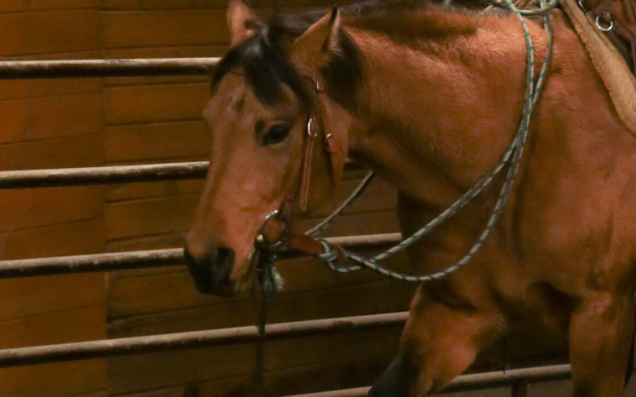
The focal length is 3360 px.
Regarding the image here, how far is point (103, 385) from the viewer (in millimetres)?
11302

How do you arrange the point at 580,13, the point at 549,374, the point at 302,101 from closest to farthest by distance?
the point at 302,101
the point at 580,13
the point at 549,374

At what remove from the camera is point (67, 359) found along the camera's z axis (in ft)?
27.0

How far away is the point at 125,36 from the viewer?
11.3m

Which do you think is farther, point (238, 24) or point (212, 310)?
point (212, 310)

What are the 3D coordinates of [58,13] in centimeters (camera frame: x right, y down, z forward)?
(-83, -59, 1082)

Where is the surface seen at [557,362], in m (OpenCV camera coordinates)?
(0.98, 0.68, 13.80)

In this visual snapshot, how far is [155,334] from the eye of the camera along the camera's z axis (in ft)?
35.0

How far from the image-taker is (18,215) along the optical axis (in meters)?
10.7

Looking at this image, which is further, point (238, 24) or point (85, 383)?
point (85, 383)

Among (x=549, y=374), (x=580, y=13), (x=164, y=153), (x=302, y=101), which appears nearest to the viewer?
(x=302, y=101)

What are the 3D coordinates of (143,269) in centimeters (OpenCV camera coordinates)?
(-59, 24, 1149)

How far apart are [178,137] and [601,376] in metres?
4.84

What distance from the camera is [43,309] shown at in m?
10.9

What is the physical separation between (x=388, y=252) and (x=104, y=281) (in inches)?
183

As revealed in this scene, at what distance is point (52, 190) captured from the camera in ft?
35.5

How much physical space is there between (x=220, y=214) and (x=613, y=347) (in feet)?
4.34

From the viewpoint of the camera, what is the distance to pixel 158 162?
11671 mm

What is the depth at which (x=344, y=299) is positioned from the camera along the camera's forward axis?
1281cm

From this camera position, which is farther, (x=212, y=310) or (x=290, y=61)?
(x=212, y=310)

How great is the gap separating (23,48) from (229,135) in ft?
15.1

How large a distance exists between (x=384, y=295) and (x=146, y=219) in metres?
1.79

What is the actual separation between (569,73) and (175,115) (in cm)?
467
